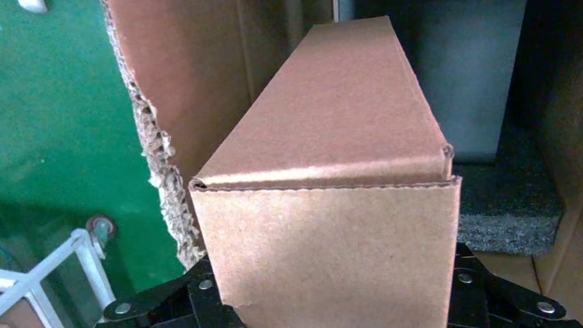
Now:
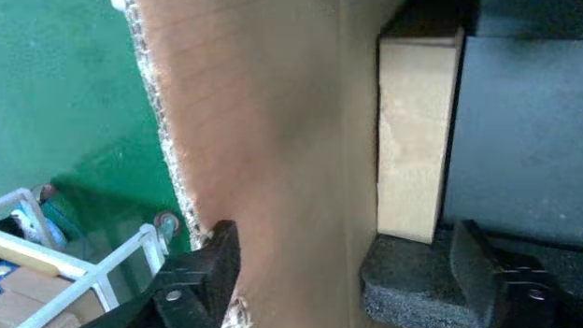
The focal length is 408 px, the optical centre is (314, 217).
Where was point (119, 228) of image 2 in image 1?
[44, 240]
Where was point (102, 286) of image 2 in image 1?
[35, 294]
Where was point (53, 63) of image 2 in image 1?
out of view
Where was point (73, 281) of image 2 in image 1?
[1, 293]
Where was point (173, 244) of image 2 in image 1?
[109, 248]
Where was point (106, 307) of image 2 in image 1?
[42, 316]
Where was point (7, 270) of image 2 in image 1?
out of view
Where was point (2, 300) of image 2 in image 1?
out of view
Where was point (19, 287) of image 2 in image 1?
out of view
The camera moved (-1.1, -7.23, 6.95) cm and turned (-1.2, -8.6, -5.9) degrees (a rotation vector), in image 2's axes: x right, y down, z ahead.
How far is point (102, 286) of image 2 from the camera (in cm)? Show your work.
In image 1: (35, 294)
Lens distortion: small
Without the rotation = (35, 294) rotated by (1.2, 8.6, 5.9) degrees = (112, 256)
Disparity in y = 256 - 286 = -30 px
Pixels from centre = 256 - 217 = 39 px
Depth = (focal length · move down - pixels from centre · move ahead) / disparity = (408 · (-7.23) - 39 · 6.95) / (-30) = (-2949.84 - 271.05) / (-30) = -3220.89 / (-30) = 107.4 cm
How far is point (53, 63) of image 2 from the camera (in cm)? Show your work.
In image 1: out of view, so can't triangulate
Depth by eye ≈ 107.1 cm
